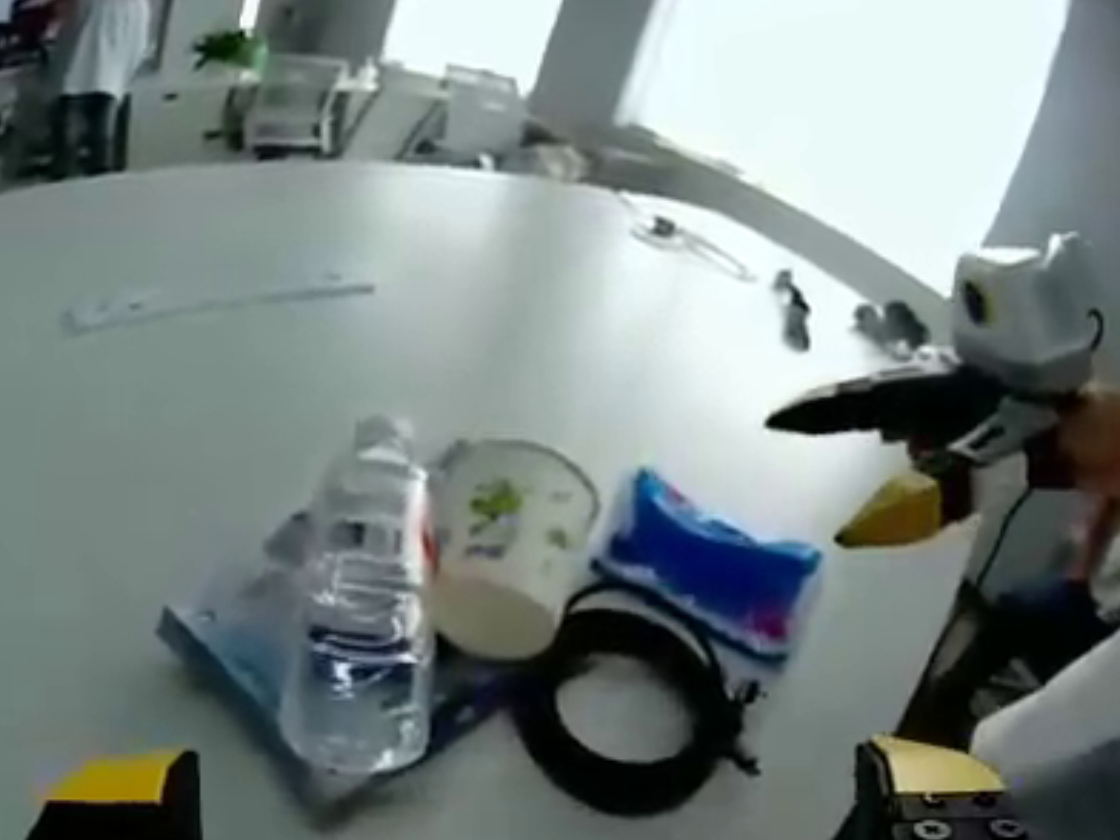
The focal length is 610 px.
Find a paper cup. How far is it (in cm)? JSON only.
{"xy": [512, 507], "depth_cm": 25.5}
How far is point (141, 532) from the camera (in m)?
0.270
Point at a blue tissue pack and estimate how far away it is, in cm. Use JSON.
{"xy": [741, 581], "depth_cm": 33.8}
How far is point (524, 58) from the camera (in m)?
2.725
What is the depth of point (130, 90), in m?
1.913
